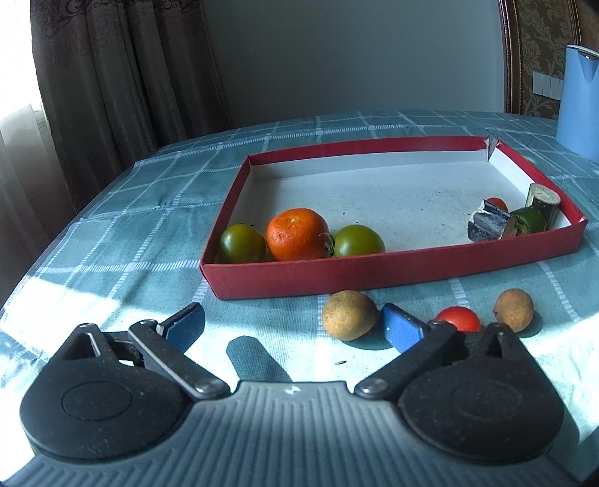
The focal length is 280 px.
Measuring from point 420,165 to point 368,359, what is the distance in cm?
24.7

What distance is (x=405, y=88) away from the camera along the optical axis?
93.3cm

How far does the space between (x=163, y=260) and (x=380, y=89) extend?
107.3 cm

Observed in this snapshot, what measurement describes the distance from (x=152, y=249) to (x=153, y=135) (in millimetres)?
788

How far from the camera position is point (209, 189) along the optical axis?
0.333m

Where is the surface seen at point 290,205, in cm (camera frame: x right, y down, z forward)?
(-0.3, -3.2, 26.7)

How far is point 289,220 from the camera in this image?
0.191 meters

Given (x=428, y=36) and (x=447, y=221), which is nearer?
(x=447, y=221)

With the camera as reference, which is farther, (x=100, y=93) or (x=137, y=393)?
(x=100, y=93)

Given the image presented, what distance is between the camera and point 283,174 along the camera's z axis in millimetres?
317

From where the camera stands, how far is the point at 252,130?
0.556 metres

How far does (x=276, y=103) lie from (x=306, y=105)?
0.132 metres

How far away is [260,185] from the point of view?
31.1 cm

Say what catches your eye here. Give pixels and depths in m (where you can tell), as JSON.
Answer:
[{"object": "red tomato", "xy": [458, 319]}, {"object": "orange", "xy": [297, 235], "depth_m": 0.182}, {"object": "red box", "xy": [393, 274], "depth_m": 0.161}]

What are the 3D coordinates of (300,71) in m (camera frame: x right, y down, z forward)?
(0.031, -0.698, 1.019)

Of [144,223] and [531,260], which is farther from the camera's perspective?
[144,223]

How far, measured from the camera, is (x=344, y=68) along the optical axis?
96.0cm

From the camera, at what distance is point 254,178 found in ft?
1.034
